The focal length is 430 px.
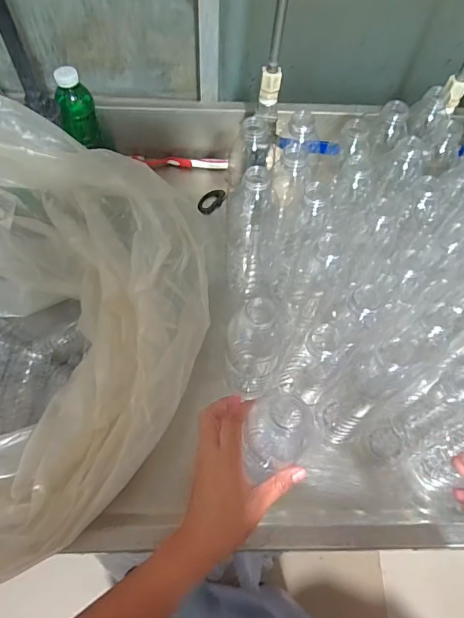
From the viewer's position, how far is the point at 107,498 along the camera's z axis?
0.43 metres

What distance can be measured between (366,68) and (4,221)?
2.008 feet

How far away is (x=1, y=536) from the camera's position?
39.9 cm

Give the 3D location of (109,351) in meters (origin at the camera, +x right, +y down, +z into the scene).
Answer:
(-0.139, 0.049, 0.489)

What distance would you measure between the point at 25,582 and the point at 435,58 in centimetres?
186.7

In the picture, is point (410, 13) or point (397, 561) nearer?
point (410, 13)

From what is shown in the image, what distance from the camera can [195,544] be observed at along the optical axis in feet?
1.23

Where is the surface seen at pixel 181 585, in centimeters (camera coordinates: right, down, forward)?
(-4.3, 23.6, 36.7)

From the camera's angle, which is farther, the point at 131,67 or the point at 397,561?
the point at 397,561

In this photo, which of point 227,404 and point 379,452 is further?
point 379,452

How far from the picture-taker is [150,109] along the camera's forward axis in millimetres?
671

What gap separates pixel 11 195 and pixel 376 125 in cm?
46.0

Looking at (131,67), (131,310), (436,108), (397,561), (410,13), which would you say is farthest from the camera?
(397,561)

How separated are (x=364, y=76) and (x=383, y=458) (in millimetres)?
610

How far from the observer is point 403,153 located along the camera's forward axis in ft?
1.66

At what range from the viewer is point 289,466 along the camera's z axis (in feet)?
1.33

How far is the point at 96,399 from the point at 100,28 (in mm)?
599

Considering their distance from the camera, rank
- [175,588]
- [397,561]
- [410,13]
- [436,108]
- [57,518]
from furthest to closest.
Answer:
[397,561], [410,13], [436,108], [57,518], [175,588]

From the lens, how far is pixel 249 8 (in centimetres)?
64.8

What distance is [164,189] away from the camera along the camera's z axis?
421 mm

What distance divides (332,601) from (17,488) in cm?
110.3

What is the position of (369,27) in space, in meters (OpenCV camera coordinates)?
(0.217, -0.445, 0.680)

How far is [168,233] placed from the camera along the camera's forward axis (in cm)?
44.7
